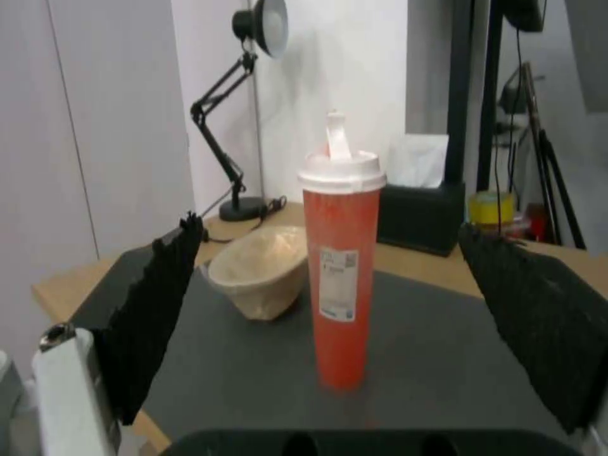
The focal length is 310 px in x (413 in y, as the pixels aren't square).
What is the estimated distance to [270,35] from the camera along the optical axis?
779 mm

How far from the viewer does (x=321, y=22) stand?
0.873 meters

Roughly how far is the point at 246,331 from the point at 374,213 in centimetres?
24.4

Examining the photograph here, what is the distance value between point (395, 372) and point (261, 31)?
664 millimetres

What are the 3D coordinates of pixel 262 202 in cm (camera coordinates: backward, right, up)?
(-94.2, -12.8, 5.4)

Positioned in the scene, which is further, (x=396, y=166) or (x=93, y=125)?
(x=93, y=125)

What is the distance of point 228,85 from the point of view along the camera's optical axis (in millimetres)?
1041

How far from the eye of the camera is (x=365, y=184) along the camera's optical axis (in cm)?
27.7

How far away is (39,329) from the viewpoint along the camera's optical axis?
0.974 m

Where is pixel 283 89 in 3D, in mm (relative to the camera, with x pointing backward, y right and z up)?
(-1002, -68, 335)

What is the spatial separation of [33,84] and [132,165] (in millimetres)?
319

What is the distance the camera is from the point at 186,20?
3.870ft

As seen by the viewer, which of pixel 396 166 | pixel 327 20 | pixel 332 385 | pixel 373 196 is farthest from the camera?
pixel 327 20

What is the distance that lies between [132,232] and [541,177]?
245.0 centimetres

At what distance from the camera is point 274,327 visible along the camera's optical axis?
1.465 feet

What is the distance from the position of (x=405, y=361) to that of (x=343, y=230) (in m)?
0.168

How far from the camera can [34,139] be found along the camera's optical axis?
3.009 ft

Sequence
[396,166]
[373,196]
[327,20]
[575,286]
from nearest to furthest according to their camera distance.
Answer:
[575,286] < [373,196] < [396,166] < [327,20]

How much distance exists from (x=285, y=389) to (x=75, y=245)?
101.7 centimetres

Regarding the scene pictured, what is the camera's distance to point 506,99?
6.517 feet

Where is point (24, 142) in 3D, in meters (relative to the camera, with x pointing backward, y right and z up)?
(-0.901, -0.826, 0.186)

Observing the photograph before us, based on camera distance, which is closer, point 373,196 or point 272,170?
point 373,196

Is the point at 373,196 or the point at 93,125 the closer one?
the point at 373,196
